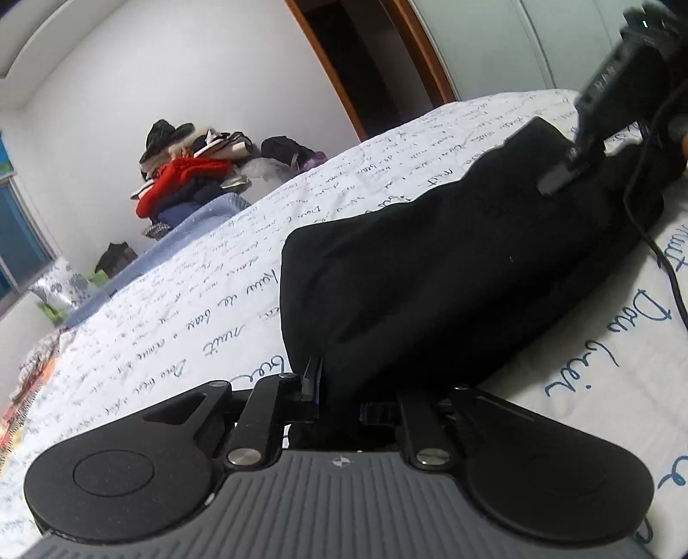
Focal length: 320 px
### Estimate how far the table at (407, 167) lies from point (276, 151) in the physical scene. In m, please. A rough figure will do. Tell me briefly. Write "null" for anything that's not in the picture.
null

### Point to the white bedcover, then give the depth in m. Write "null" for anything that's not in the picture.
(171, 310), 0.4 metres

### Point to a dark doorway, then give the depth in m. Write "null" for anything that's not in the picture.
(356, 64), 3.0 metres

